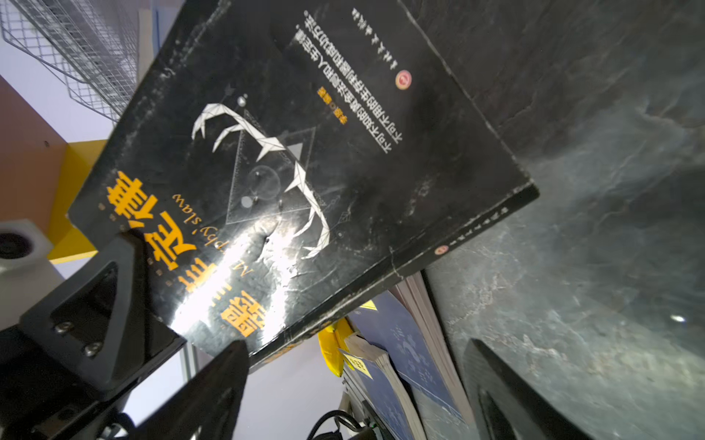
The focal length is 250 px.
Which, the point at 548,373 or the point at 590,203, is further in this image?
the point at 548,373

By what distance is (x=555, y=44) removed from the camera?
9.7 cm

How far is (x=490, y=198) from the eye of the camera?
0.093 m

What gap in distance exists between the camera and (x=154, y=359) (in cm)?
16.9

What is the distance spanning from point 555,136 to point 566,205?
0.028m

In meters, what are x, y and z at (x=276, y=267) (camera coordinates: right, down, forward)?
(-0.040, 0.026, 0.124)

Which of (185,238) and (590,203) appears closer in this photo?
(590,203)

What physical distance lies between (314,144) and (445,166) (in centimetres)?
5.5

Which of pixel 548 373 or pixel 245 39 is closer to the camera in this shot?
pixel 245 39

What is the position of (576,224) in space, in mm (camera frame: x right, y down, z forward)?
(92, 5, 103)

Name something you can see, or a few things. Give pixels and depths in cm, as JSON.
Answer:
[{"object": "orange title", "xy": [170, 248], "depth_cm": 13.8}]

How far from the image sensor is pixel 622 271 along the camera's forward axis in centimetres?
9.2

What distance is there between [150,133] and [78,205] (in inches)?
3.00

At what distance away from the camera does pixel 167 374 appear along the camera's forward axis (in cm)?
62.6

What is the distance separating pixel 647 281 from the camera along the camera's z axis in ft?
0.282

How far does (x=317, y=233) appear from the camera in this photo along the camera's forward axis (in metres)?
0.113

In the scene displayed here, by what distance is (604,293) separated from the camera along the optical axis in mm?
98
